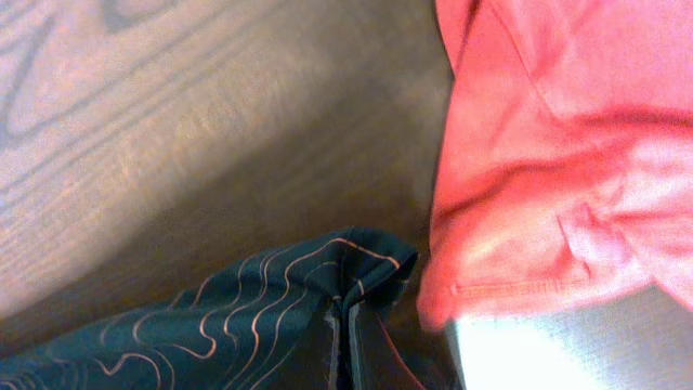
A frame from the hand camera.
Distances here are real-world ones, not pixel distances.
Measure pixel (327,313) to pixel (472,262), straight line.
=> 13.1 centimeters
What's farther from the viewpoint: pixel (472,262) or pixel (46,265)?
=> pixel (46,265)
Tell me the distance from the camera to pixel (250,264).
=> 21.7 centimeters
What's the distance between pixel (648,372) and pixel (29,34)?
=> 44.0 centimeters
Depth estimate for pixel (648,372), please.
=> 18.6 centimeters
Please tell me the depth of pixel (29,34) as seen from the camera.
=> 24.6 centimeters
